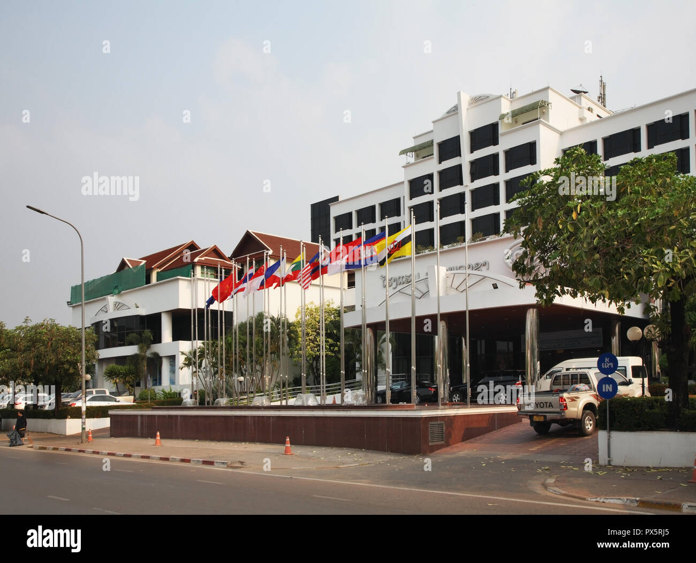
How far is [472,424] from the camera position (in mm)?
22234

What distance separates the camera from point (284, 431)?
2467cm

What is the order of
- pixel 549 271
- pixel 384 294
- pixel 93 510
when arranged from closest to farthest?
pixel 93 510 < pixel 549 271 < pixel 384 294

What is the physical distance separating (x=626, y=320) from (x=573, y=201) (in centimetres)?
2519

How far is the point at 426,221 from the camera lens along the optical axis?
59.6m

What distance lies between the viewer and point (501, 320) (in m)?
36.6

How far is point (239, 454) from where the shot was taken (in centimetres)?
2228

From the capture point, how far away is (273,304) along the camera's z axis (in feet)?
189

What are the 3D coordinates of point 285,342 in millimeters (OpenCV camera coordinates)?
(-2699, 2618, 29172)

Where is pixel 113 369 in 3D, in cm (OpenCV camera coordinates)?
(-1980, 740, 5684)

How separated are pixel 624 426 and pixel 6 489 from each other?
1354cm

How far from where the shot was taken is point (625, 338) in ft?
132

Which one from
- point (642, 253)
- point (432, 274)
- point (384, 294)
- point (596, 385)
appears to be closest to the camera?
point (642, 253)

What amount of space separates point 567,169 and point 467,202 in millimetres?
40704

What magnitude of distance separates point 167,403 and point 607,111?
1879 inches

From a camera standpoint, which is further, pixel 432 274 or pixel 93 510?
pixel 432 274

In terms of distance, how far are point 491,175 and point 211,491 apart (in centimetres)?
4558

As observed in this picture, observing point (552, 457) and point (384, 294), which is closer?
point (552, 457)

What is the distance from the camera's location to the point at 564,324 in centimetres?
3925

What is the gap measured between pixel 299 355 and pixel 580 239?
3689 centimetres

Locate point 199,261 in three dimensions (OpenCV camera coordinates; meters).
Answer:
(-11.71, -1.57, 53.31)

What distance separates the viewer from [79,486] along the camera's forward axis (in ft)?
45.1

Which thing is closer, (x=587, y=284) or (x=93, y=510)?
(x=93, y=510)
